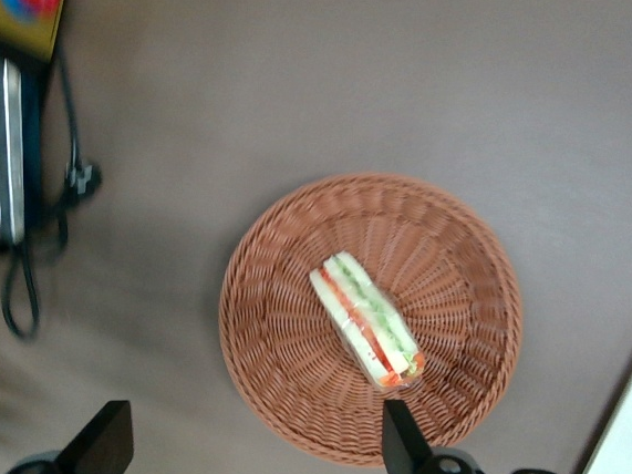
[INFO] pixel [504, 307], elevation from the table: 2 in
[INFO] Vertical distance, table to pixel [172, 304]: 0 in
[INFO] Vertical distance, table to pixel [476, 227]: 2 in
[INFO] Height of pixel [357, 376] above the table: 1 in
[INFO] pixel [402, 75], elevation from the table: 0 in
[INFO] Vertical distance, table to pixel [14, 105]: 4 in
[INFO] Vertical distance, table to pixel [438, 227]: 1 in
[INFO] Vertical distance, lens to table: 18 in
